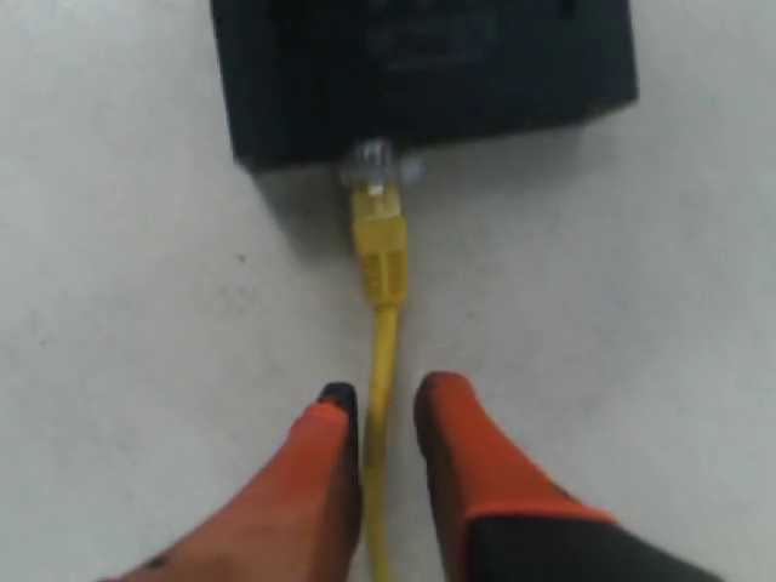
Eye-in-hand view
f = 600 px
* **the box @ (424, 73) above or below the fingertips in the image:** Above.
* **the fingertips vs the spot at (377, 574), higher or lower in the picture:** Higher.
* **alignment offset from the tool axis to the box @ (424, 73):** 0in to the right / 3in up.
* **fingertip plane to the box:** 1in.
